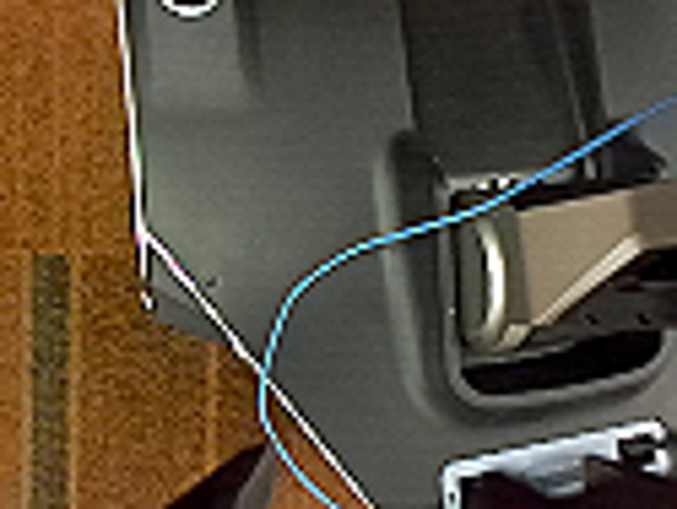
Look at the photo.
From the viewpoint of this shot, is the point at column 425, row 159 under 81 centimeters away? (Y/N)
Y
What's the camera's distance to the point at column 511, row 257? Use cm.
Approximately 32.1 centimeters.
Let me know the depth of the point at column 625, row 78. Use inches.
The camera is 18.3 inches from the point at column 625, row 78.
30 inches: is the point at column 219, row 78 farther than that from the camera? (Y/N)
N
